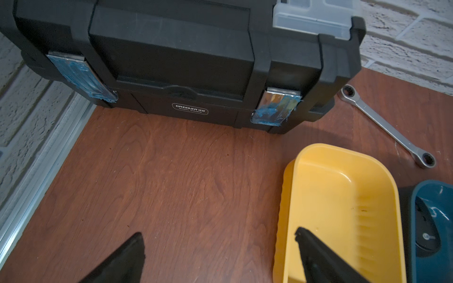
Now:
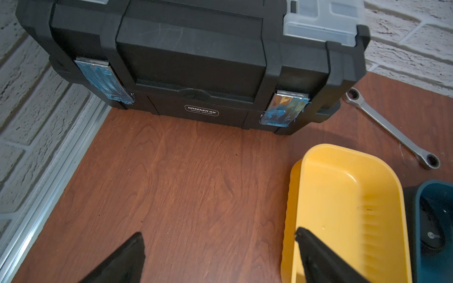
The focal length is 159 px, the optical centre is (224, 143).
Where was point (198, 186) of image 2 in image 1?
[187, 188]
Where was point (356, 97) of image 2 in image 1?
[351, 94]
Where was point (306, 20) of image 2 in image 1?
[297, 11]
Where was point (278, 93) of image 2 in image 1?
[268, 91]
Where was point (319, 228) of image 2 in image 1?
[312, 230]
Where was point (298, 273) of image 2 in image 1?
[290, 277]
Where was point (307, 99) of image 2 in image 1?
[299, 97]
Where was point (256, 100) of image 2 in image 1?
[245, 98]
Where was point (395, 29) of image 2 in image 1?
[392, 23]
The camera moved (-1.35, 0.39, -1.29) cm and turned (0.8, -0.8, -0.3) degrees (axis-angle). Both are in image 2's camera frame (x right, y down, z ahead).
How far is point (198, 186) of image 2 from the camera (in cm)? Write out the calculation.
Match in image 1: (187, 188)
Lens distortion: small
Without the rotation = (187, 188) rotated by (-0.8, 0.8, 0.3) degrees = (189, 190)
Parallax in x = 189 − 198 = -9 px, too small to triangulate
Depth ≈ 30.3 cm
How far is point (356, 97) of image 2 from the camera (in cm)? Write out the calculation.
Match in image 1: (351, 94)
Lens distortion: small
Without the rotation = (351, 94) rotated by (-0.8, 0.8, 0.3) degrees = (354, 97)
Parallax in x = 354 − 356 = -2 px, too small to triangulate
Depth ≈ 37.6 cm
